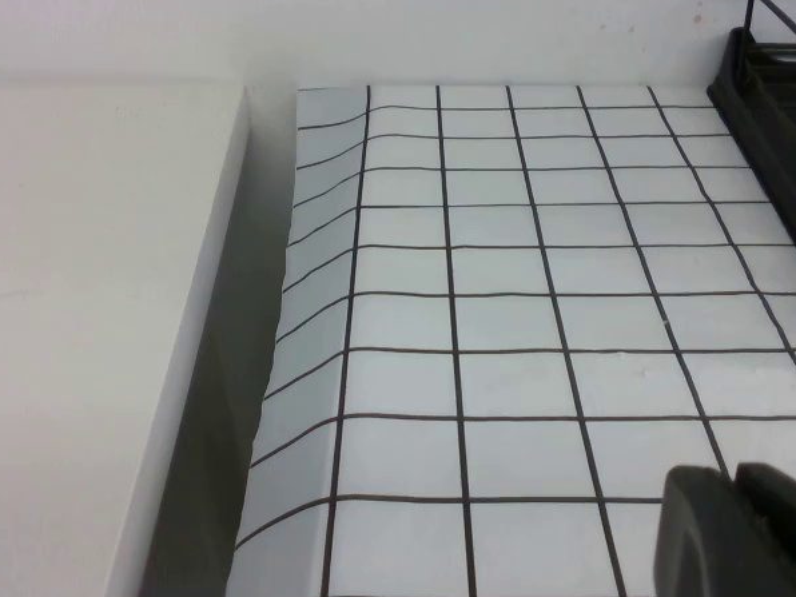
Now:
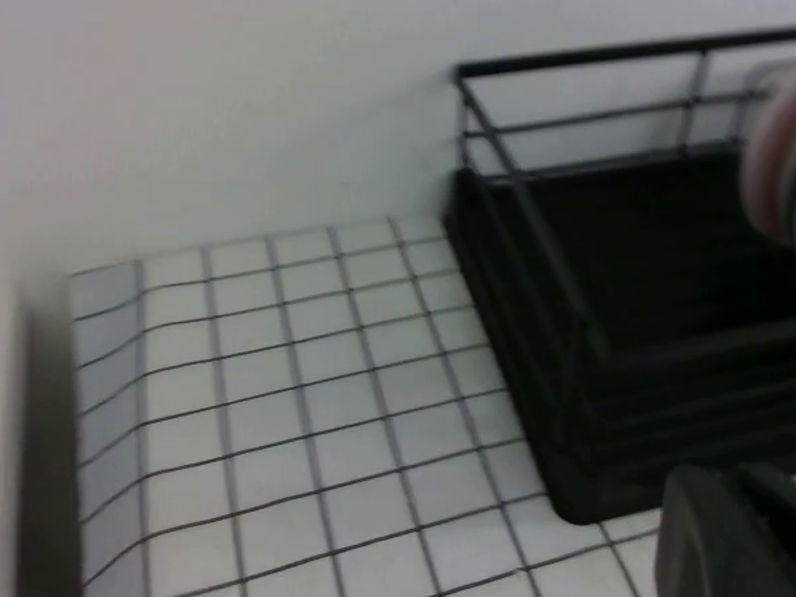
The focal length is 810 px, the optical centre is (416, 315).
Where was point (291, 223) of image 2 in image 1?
[540, 62]
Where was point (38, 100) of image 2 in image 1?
out of view
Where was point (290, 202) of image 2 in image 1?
[545, 33]
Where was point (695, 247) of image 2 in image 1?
out of view
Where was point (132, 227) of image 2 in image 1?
[375, 34]
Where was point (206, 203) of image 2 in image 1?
[456, 17]
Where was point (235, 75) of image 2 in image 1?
out of view
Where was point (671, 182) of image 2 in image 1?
out of view
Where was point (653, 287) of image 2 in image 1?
out of view
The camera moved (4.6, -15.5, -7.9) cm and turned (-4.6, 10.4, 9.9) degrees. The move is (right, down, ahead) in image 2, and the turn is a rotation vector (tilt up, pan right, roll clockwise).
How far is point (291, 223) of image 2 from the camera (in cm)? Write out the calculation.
Match in image 1: (540, 62)
Lens distortion: small
Without the rotation = (540, 62) rotated by (4.6, -10.4, -9.9) degrees = (342, -15)
Parallax in y = -15 - 223 = -238 px
Pixels from centre = -15 - 315 = -330 px
Depth = (focal length * move down - pixels from centre * move ahead) / parallax = (810 * (-15.5) - (-330) * (-7.9)) / (-238) = (-12555 - 2607) / (-238) = -15162 / (-238) = 63.7 cm
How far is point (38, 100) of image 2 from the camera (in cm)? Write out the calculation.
Match in image 1: out of view, so can't triangulate
Estimated depth ~ 52.0 cm
